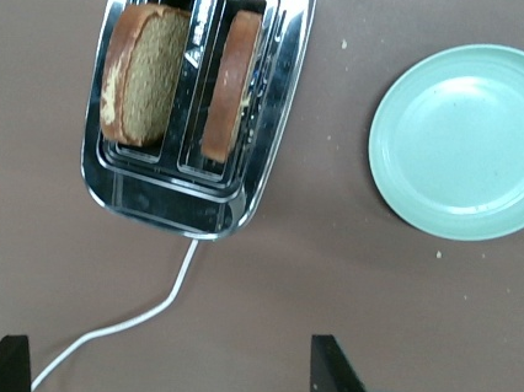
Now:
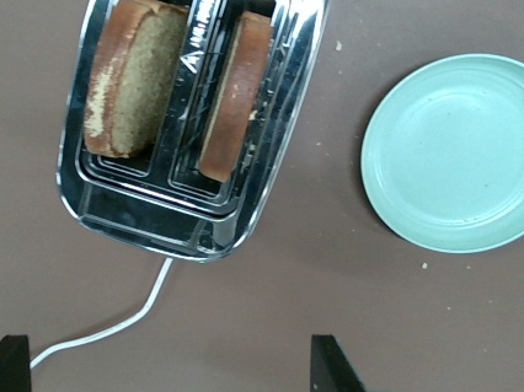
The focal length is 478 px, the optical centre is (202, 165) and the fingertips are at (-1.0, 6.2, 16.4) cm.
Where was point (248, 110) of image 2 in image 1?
[238, 94]
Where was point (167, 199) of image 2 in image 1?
[176, 182]
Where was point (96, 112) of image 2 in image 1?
[109, 102]
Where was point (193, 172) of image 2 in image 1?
[199, 157]
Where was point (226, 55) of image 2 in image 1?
[222, 49]
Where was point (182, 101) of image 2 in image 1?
[187, 93]
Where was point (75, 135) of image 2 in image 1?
[96, 127]
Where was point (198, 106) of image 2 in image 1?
[204, 99]
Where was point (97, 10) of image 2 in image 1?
[112, 17]
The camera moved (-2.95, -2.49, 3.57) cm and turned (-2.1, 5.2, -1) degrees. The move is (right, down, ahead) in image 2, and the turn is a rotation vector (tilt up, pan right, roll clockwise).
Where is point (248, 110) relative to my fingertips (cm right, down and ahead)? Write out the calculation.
In image 1: (238, 94)
Lens distortion: small
Without the rotation = (238, 94) rotated by (2.1, -5.2, 1) degrees = (196, 76)
Shift in x = 196 − 248 = -52 px
Pixels from centre = 196 − 202 = -6 px
Depth = (focal length × move right − pixels from centre × move ahead) / shift = (478 × (-2.95) − (-6) × 3.57) / (-52) = (-1410.1 − (-21.42)) / (-52) = -1388.68 / (-52) = 26.7 cm
Right of the camera = (x − centre x) × depth / focal length = (248 − 202) × 26.7 / 478 = 2.6 cm
Down from the camera = (y − centre y) × depth / focal length = (110 − 165) × 26.7 / 478 = -3.1 cm
Offset = (right, down, depth) − fingertips = (2.6, -3.1, 26.7) − (-1.0, 6.2, 16.4) = (3.6, -9.3, 10.3) cm
Is that point where the fingertips would close? no
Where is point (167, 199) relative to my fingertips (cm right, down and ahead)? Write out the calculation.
In image 1: (176, 182)
Lens distortion: small
Without the rotation = (176, 182) rotated by (2.1, -5.2, 1) degrees = (132, 164)
Shift in x = 132 − 167 = -35 px
Pixels from centre = 132 − 202 = -70 px
Depth = (focal length × move right − pixels from centre × move ahead) / shift = (478 × (-2.95) − (-70) × 3.57) / (-35) = (-1410.1 − (-249.9)) / (-35) = -1160.2 / (-35) = 33.1 cm
Right of the camera = (x − centre x) × depth / focal length = (167 − 202) × 33.1 / 478 = -2.4 cm
Down from the camera = (y − centre y) × depth / focal length = (199 − 165) × 33.1 / 478 = 2.4 cm
Offset = (right, down, depth) − fingertips = (-2.4, 2.4, 33.1) − (-1.0, 6.2, 16.4) = (-1.4, -3.8, 16.7) cm
Is that point where the fingertips would close? no
